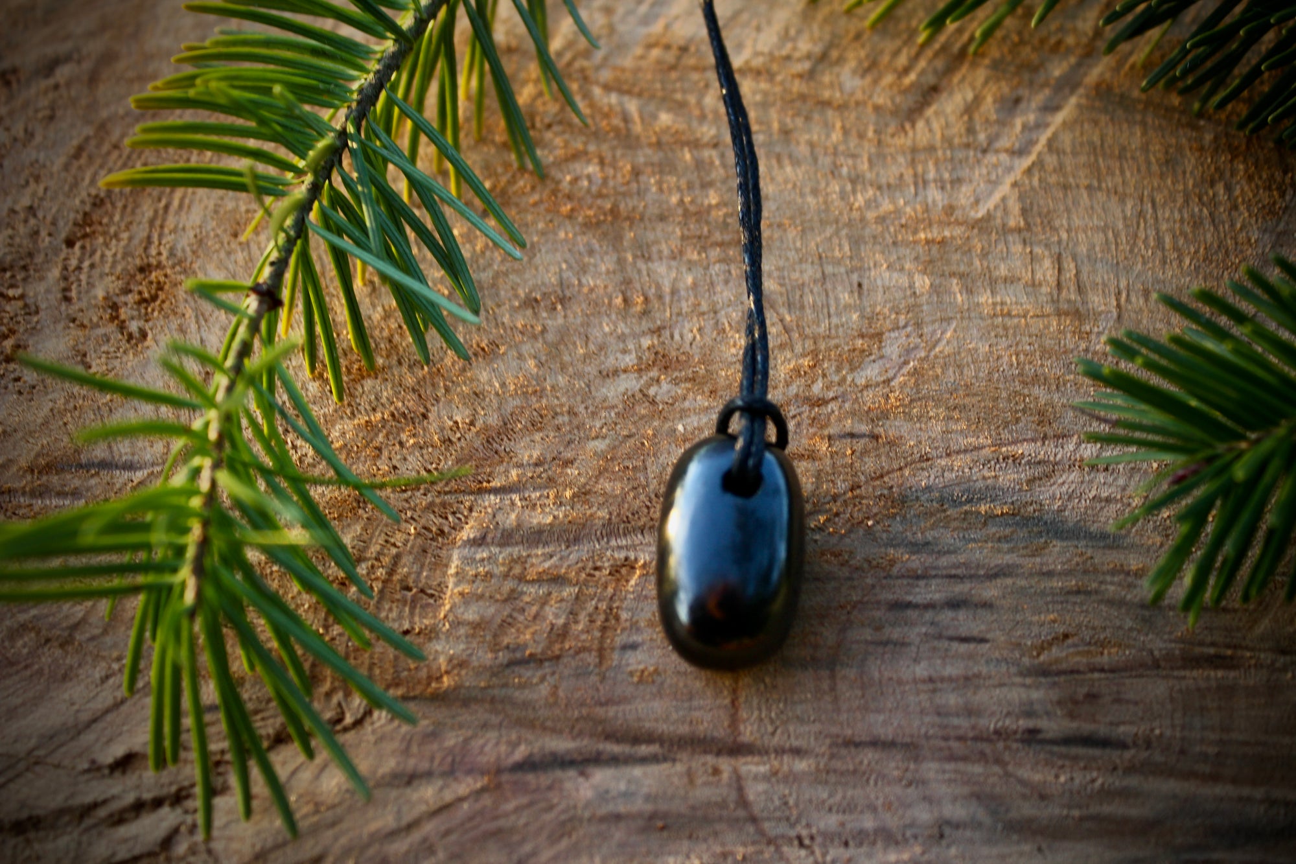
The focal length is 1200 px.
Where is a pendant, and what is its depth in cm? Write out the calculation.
Position in the image: (729, 554)
Opposite edges: (722, 668), (735, 401)
Span in pixels = √((735 − 722)² + (668 − 401)²) = 267 px
Real span ≈ 2.9 cm
Distance = focal length × real span ÷ span in pixels = 1200 × 2.9 ÷ 267 = 13.0 cm
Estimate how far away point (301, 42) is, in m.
0.15
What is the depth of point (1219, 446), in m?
0.12
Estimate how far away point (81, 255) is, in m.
0.17
